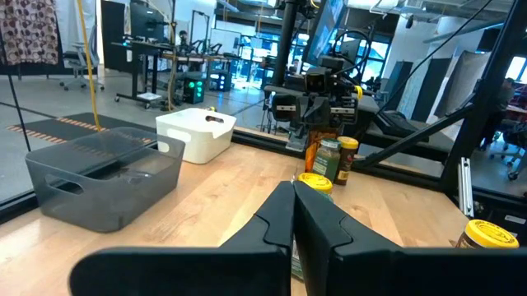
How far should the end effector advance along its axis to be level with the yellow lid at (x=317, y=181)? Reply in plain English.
I'd say 22.1 centimeters.
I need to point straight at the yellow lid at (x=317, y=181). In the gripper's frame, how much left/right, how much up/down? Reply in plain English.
It's 5.7 centimeters right and 10.3 centimeters down.
